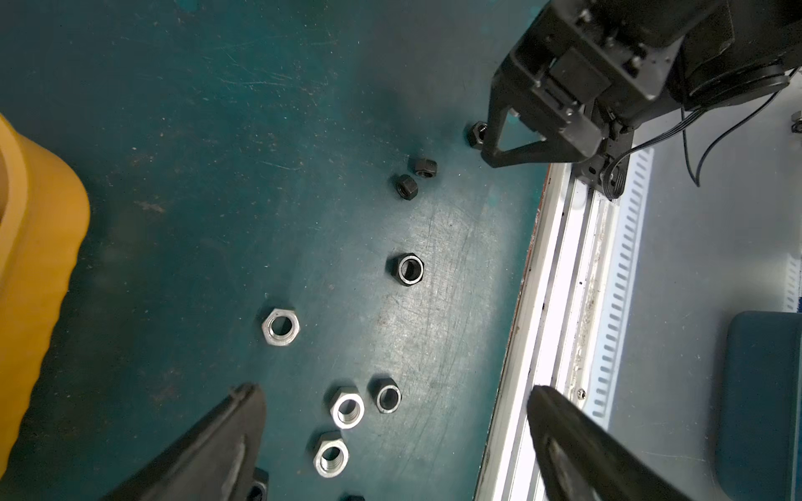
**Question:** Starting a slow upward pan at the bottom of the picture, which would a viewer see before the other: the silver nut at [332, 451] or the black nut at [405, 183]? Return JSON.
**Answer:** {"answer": "the silver nut"}

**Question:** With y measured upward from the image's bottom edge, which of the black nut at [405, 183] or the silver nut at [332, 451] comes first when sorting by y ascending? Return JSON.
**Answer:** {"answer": "the silver nut"}

